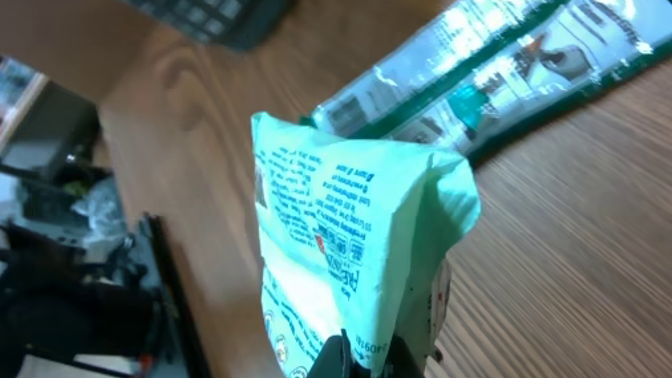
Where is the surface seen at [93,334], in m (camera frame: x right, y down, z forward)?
(-0.183, 0.111, 0.335)

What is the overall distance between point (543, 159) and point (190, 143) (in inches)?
16.70

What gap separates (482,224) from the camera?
268 mm

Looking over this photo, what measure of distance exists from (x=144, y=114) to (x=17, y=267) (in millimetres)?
406

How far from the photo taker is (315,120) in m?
0.38

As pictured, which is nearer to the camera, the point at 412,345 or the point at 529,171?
the point at 412,345

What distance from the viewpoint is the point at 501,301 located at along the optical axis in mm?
245

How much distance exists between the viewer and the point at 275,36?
50.6 cm

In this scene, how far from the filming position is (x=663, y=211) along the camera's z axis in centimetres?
20.8

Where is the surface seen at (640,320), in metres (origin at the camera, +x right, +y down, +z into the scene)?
(0.150, 0.065, 0.198)

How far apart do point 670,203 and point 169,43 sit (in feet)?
2.29

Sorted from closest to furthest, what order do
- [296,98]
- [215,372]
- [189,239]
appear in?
1. [215,372]
2. [296,98]
3. [189,239]

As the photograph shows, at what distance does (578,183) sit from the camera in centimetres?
23.9

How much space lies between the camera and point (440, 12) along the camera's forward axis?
35.4 cm

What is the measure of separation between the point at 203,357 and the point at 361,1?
367 mm

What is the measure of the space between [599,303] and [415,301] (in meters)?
0.17

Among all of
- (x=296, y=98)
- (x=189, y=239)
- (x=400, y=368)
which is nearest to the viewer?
(x=400, y=368)

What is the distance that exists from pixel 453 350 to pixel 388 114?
0.584 feet

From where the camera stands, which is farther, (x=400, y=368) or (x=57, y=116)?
(x=57, y=116)

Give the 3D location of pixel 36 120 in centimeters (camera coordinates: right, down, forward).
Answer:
(-128.1, -29.6, 194.1)

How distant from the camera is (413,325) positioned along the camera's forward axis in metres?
0.10

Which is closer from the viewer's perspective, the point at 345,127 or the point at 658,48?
the point at 658,48

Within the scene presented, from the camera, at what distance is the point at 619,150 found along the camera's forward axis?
0.23 m
